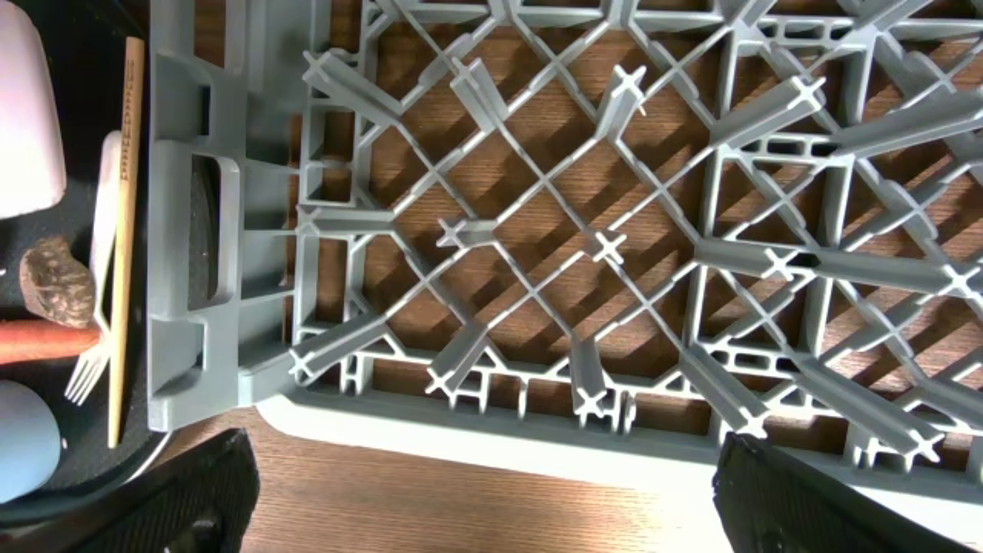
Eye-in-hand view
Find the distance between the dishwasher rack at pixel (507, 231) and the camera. ~26.1 cm.
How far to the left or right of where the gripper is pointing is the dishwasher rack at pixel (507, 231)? Right by 1.0 cm.
